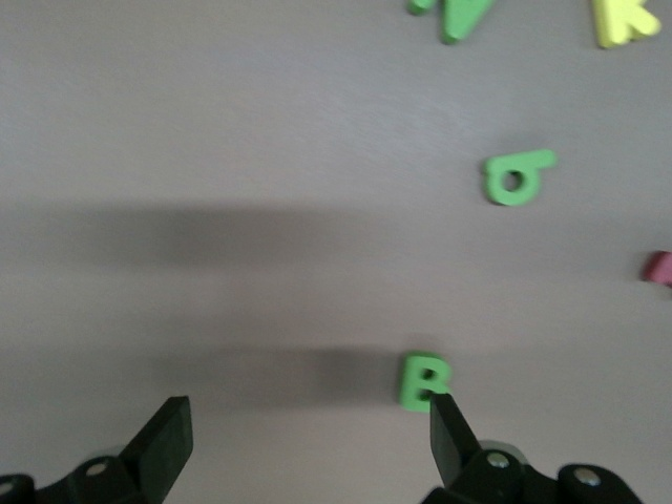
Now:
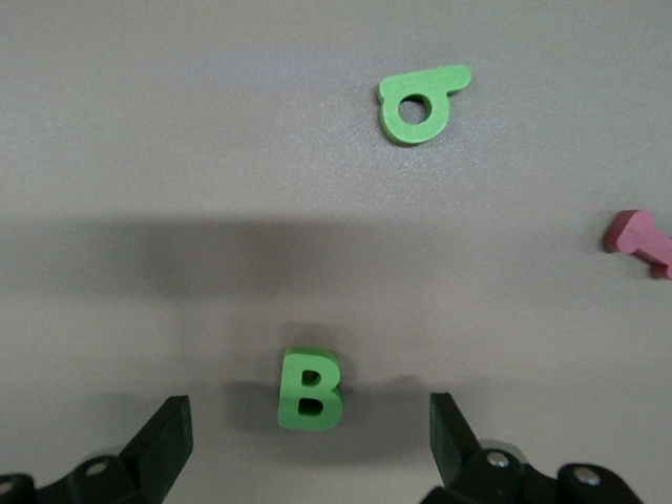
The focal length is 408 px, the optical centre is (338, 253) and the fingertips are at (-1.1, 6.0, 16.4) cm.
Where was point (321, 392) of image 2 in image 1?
[436, 385]
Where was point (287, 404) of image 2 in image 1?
[409, 392]
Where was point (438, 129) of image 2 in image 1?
[529, 197]
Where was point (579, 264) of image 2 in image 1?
[622, 290]
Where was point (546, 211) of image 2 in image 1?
[600, 252]
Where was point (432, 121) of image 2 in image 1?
[525, 191]
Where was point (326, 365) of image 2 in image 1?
[441, 366]
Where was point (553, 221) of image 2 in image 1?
[605, 259]
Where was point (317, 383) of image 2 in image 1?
[433, 379]
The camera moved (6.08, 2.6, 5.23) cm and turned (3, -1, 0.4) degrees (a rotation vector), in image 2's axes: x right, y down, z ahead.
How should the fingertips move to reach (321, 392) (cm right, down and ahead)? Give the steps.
In image 1: (436, 385)
Lens distortion: small
Without the rotation = (436, 385) rotated by (-3, 1, -0.4) degrees = (446, 409)
Disparity in x = 446 − 321 = 125 px
Pixels from centre = 446 − 338 = 108 px
Depth = (focal length × move right − pixels from centre × move ahead) / disparity = (408 × 6.08 − 108 × 5.23) / 125 = (2480.64 − 564.84) / 125 = 1915.8 / 125 = 15.3 cm
Right of the camera = (x − centre x) × depth / focal length = (321 − 338) × 15.3 / 408 = -0.6 cm
Down from the camera = (y − centre y) × depth / focal length = (392 − 253) × 15.3 / 408 = 5.2 cm
From the fingertips = (right, down, depth) − fingertips = (-0.6, 5.2, 15.3) − (-1.1, 6.0, 16.4) = (0.5, -0.8, -1.1) cm
Between the fingers? yes
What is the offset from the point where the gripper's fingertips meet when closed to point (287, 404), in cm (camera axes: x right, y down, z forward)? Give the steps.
In image 1: (409, 392)
Lens distortion: small
Without the rotation = (409, 392) rotated by (-3, 1, -0.4) degrees = (419, 416)
Disparity in x = 419 − 287 = 132 px
Pixels from centre = 419 − 338 = 81 px
Depth = (focal length × move right − pixels from centre × move ahead) / disparity = (408 × 6.08 − 81 × 5.23) / 132 = (2480.64 − 423.63) / 132 = 2057.01 / 132 = 15.6 cm
Right of the camera = (x − centre x) × depth / focal length = (287 − 338) × 15.6 / 408 = -1.9 cm
Down from the camera = (y − centre y) × depth / focal length = (404 − 253) × 15.6 / 408 = 5.8 cm
From the fingertips = (right, down, depth) − fingertips = (-1.9, 5.8, 15.6) − (-1.1, 6.0, 16.4) = (-0.8, -0.2, -0.8) cm
Between the fingers? yes
